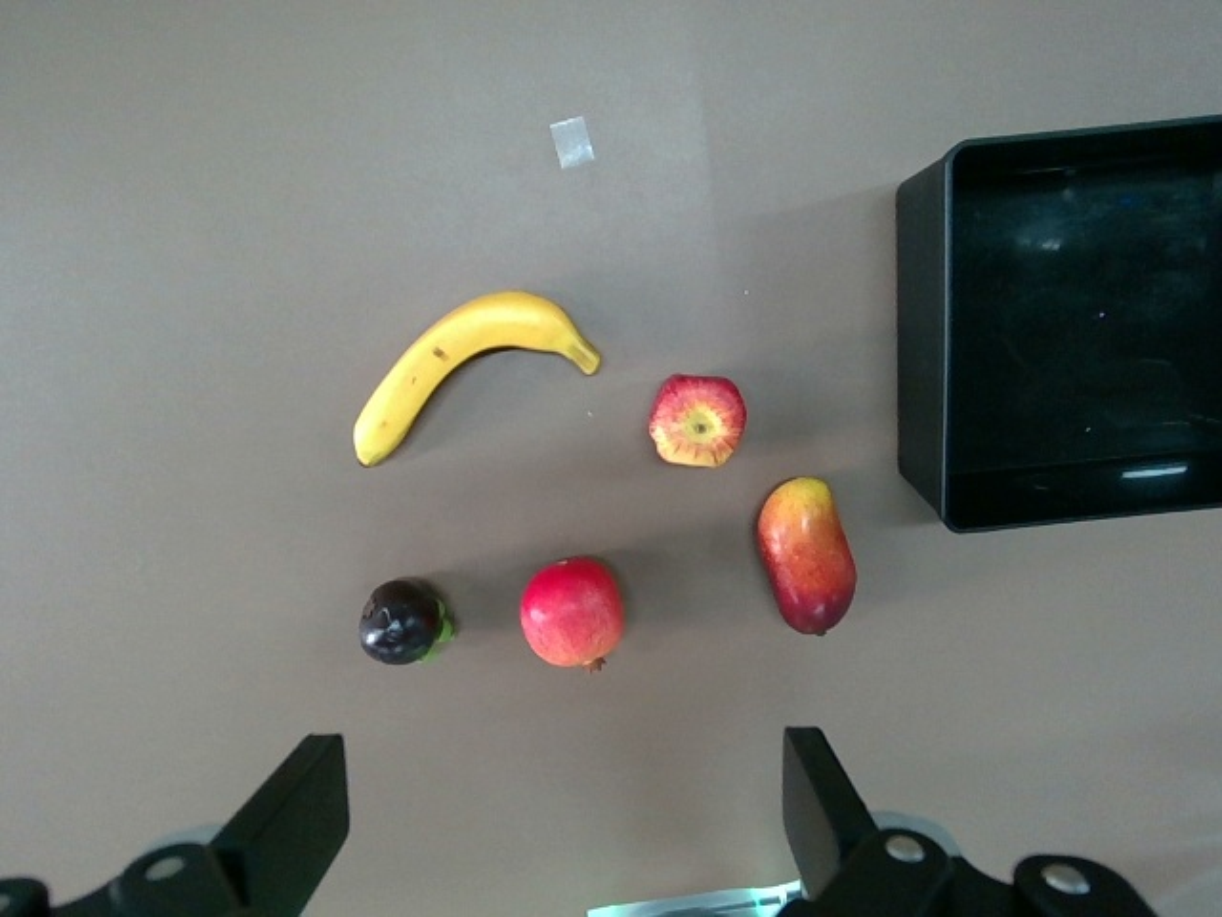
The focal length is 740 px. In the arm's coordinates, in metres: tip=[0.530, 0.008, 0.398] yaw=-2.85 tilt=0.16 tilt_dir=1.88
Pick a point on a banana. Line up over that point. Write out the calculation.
Banana: at (499, 319)
Going straight down, the gripper lands at: (600, 415)
Offset right in the picture ≈ -0.066 m
Offset up in the picture ≈ 0.074 m
Picture right, in the arm's axes = (cos(yaw), sin(yaw)) = (cos(-2.85), sin(-2.85)) = (-0.958, -0.287)
Picture up, in the arm's axes = (-sin(yaw), cos(yaw)) = (0.287, -0.958)
Move = offset right · picture right + offset up · picture up = -0.066 · (-0.958, -0.287) + 0.074 · (0.287, -0.958) = (0.084, -0.052) m
Target = tip + move = (0.530, 0.008) + (0.084, -0.052) = (0.614, -0.044) m
Distance to move = √(0.084² + (-0.052)²) = 0.099 m
Lined up before the move (within 0.02 m)? 0.099 ≥ 0.02, so no
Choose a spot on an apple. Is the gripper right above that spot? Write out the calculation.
Apple: at (697, 419)
Going straight down, the gripper lands at: (600, 415)
Offset right in the picture ≈ 0.067 m
Offset up in the picture ≈ 0.007 m
Picture right, in the arm's axes = (cos(yaw), sin(yaw)) = (cos(-2.85), sin(-2.85)) = (-0.958, -0.287)
Picture up, in the arm's axes = (-sin(yaw), cos(yaw)) = (0.287, -0.958)
Move = offset right · picture right + offset up · picture up = 0.067 · (-0.958, -0.287) + 0.007 · (0.287, -0.958) = (-0.062, -0.026) m
Target = tip + move = (0.530, 0.008) + (-0.062, -0.026) = (0.468, -0.018) m
Distance to move = √((-0.062)² + (-0.026)²) = 0.067 m
Lined up (within 0.02 m)? 0.067 ≥ 0.02, so no
